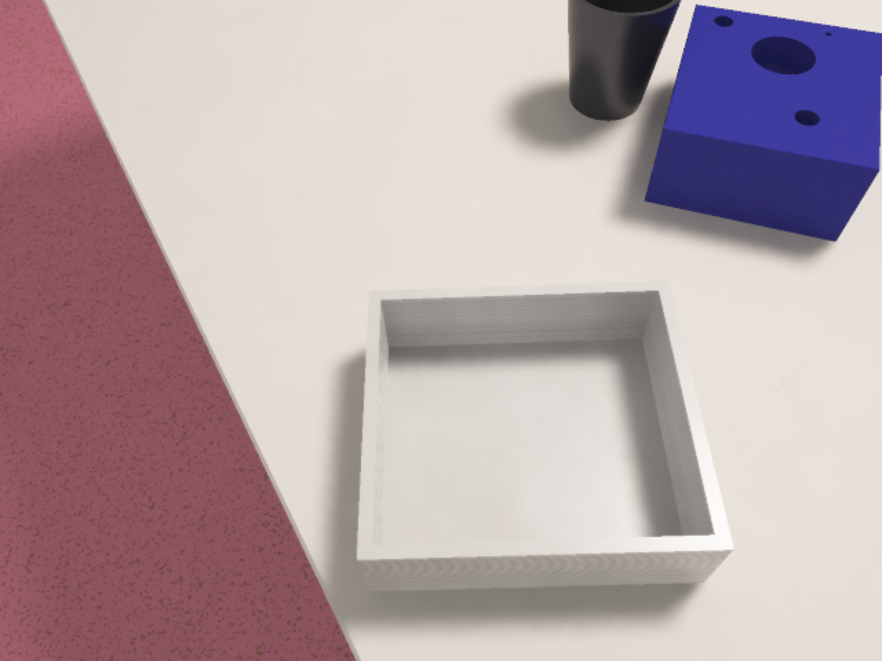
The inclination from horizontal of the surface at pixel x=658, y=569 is 90 degrees.
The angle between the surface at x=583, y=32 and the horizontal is 83 degrees.
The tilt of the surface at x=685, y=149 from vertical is 0 degrees.
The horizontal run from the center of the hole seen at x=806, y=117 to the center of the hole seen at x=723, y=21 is 10.0 centimetres.
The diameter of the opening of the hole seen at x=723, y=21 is 1.2 centimetres.
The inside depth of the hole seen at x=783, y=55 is 2.1 centimetres.
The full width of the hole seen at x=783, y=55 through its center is 3.9 centimetres.
